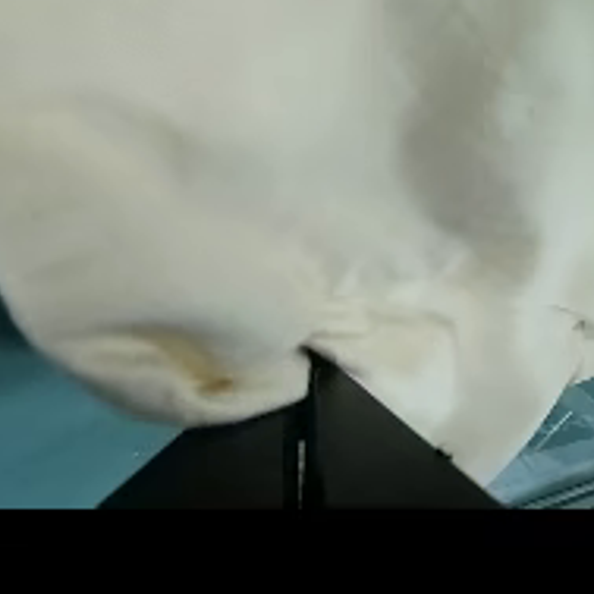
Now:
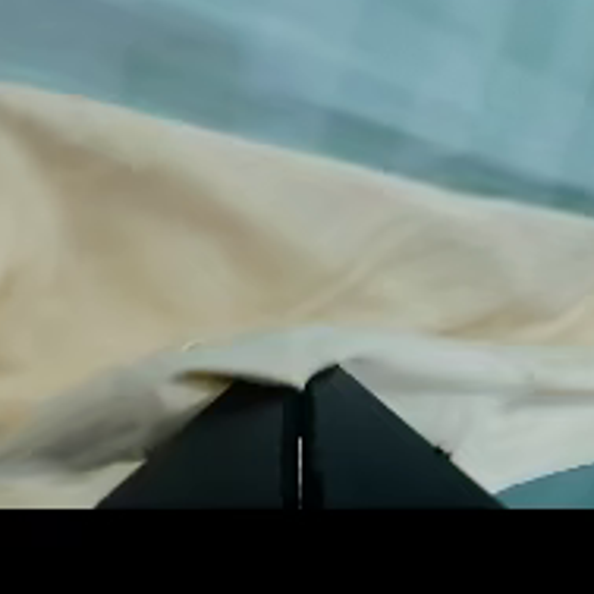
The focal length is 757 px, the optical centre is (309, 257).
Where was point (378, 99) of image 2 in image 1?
out of view
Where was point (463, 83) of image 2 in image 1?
out of view
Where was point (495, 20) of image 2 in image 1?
out of view
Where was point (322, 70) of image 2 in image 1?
out of view
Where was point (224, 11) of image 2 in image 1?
out of view
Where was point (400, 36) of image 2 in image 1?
out of view
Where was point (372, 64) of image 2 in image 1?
out of view
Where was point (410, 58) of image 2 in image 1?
out of view
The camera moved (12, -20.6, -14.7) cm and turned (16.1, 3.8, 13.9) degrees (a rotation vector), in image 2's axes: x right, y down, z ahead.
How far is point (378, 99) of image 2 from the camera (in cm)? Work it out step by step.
In image 1: out of view, so can't triangulate
Depth ≈ 27.1 cm
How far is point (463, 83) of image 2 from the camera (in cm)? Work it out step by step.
In image 1: out of view, so can't triangulate
Depth ≈ 29.7 cm
